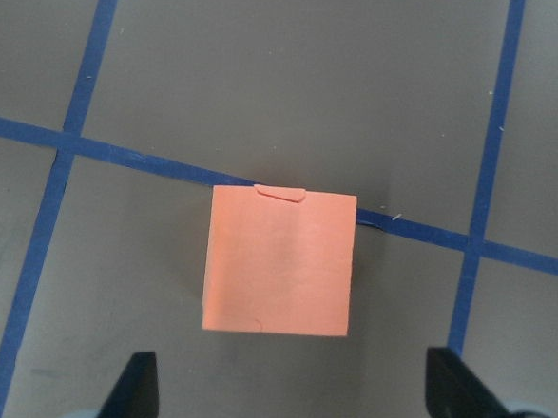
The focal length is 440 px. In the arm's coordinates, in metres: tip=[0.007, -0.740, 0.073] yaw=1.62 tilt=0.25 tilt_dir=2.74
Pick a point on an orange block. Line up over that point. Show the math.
Orange block: pixel (278, 268)
Going straight down, the gripper lands at: (263, 324)
Gap right in the image ≈ 0.000 m
Gap up in the image ≈ 0.032 m
Image right, in the arm's axes = (cos(yaw), sin(yaw)) = (cos(1.62), sin(1.62)) = (-0.049, 0.999)
Image up, in the arm's axes = (-sin(yaw), cos(yaw)) = (-0.999, -0.049)
Move = gap right · image right + gap up · image up = 0.000 · (-0.049, 0.999) + 0.032 · (-0.999, -0.049) = (-0.032, -0.002) m
New position = tip + move = (0.007, -0.740) + (-0.032, -0.002) = (-0.025, -0.742) m
Distance to move = √((-0.032)² + (-0.002)²) = 0.032 m
Lined up before the move (within 0.02 m)? 0.032 ≥ 0.02, so no
